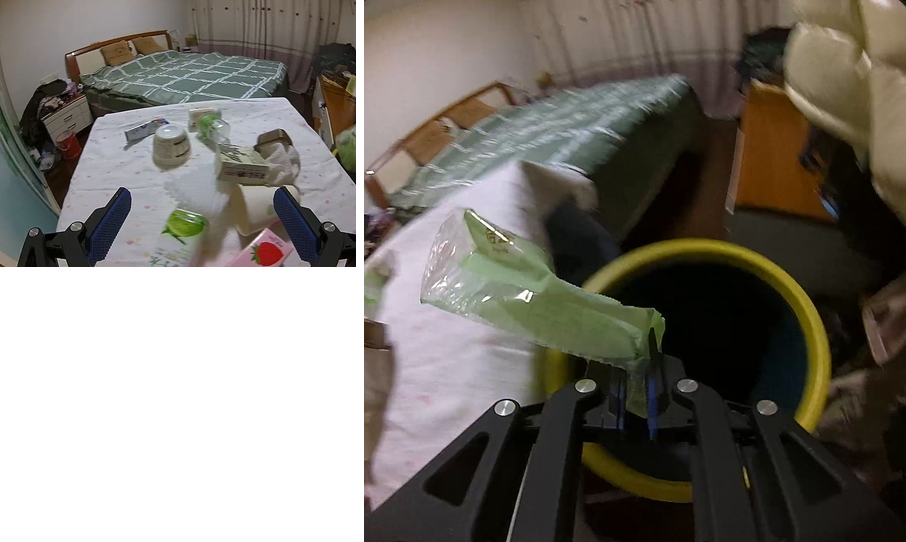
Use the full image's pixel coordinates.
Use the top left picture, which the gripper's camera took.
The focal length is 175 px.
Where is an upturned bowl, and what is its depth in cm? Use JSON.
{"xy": [171, 145], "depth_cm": 33.1}
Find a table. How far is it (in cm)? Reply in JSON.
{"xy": [110, 170], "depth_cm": 33.2}
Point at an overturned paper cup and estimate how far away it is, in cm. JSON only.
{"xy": [254, 210], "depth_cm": 19.1}
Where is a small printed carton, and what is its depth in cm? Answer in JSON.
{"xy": [241, 164], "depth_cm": 22.7}
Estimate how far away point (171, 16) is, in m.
2.656
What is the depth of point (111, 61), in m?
1.877
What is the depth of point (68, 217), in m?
0.231
